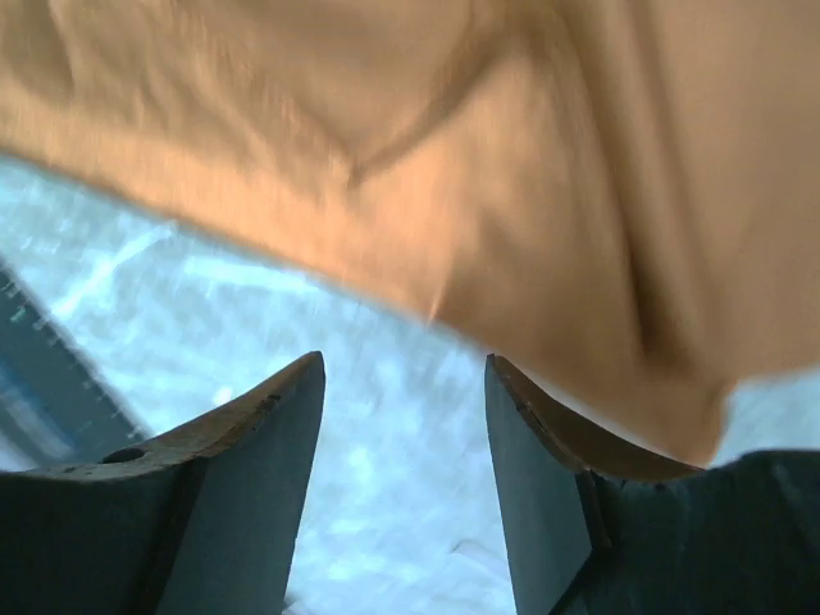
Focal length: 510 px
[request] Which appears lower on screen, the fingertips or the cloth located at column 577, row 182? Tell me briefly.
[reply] In the picture, the fingertips appear lower than the cloth located at column 577, row 182.
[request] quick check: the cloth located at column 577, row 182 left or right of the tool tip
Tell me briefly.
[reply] Going by the photo, right.
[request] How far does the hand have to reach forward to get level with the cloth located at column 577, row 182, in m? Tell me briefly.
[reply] It's 0.064 m.
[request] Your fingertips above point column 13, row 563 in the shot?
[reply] Yes.
